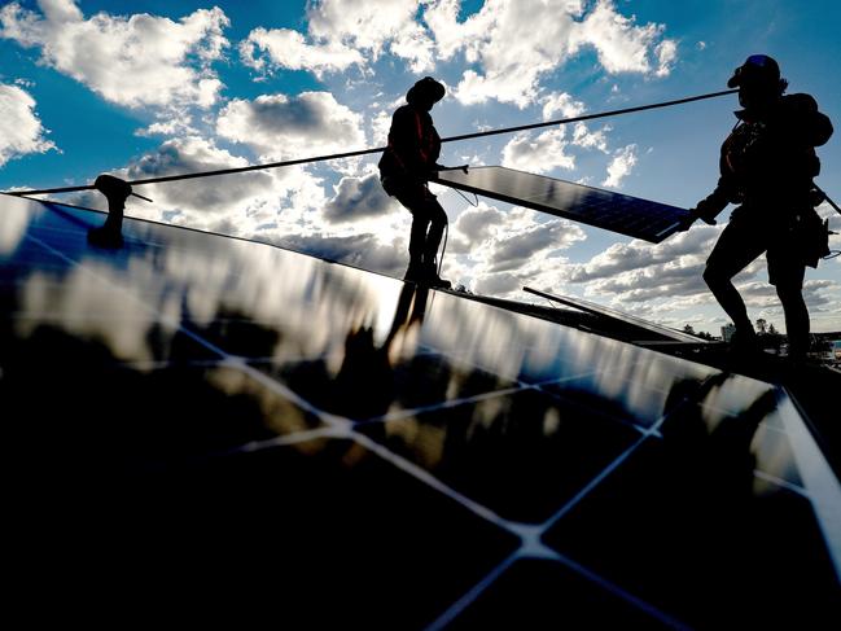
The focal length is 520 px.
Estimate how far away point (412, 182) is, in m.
4.158
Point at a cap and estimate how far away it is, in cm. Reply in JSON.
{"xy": [756, 70], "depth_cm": 281.4}
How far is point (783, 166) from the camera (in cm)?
267.5
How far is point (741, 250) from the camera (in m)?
2.824
